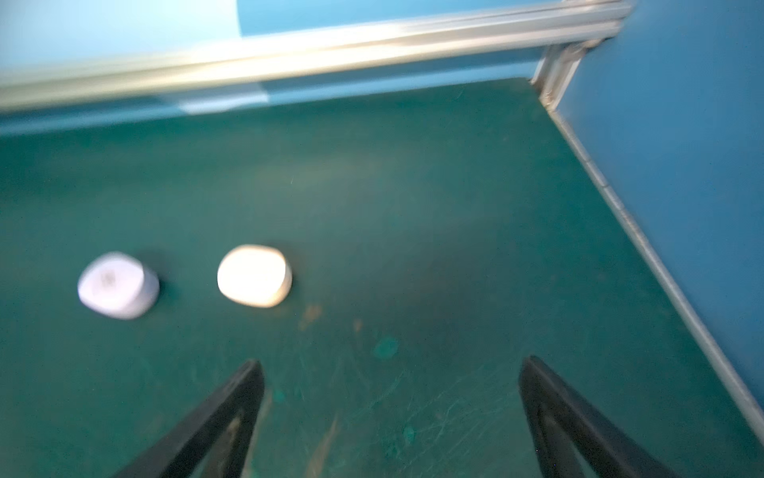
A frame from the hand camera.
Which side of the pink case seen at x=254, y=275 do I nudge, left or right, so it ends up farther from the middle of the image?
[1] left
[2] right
[2]
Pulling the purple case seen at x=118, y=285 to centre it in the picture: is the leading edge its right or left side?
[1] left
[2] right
[2]
